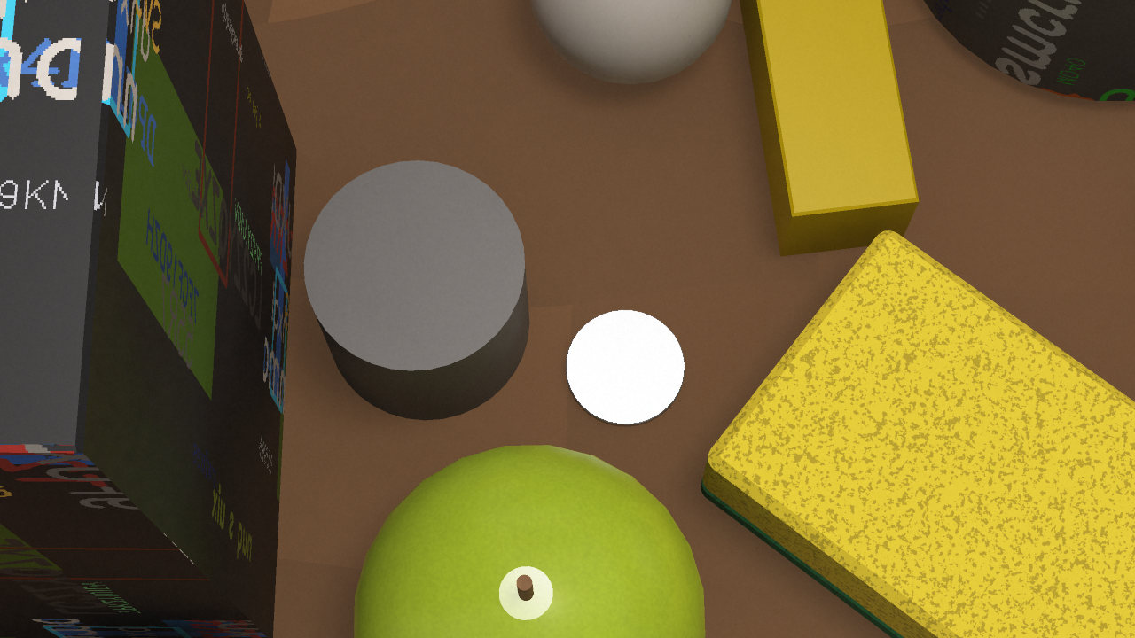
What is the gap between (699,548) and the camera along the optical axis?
39.9 centimetres

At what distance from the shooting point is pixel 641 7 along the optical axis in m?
0.393

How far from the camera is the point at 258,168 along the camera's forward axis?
0.373 meters

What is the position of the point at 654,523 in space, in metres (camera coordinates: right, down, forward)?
(0.015, 0.034, 0.356)

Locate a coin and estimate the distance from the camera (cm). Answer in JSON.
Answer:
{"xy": [625, 368], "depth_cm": 40.7}

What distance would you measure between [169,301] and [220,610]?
81 mm

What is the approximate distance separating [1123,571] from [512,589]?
0.359ft

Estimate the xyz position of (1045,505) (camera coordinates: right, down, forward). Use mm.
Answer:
(84, 33, 373)

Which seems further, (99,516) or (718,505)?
(718,505)

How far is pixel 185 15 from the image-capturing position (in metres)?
0.304

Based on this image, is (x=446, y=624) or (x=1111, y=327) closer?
(x=446, y=624)

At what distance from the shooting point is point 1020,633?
0.367 meters

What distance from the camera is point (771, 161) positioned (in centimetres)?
41.1

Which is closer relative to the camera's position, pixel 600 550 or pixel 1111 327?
pixel 600 550

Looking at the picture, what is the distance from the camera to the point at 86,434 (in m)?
0.245

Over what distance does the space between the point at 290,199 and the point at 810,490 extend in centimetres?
11.7

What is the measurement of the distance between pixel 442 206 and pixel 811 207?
68mm

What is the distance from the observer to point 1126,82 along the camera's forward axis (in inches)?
16.12
